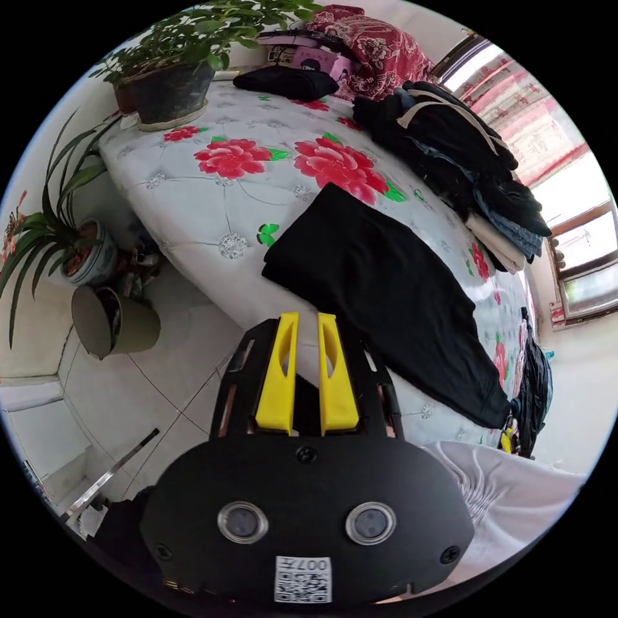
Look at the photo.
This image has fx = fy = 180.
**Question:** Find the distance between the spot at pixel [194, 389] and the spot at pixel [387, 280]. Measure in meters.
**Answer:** 1.275 m

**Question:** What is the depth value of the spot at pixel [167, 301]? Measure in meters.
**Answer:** 1.030 m

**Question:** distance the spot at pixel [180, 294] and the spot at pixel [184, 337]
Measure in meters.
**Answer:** 0.297 m

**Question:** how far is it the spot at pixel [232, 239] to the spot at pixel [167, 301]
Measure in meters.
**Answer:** 1.188 m

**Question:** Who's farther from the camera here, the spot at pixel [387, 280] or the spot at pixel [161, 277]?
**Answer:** The spot at pixel [161, 277]

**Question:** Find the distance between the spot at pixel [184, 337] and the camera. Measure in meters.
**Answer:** 1.038 m

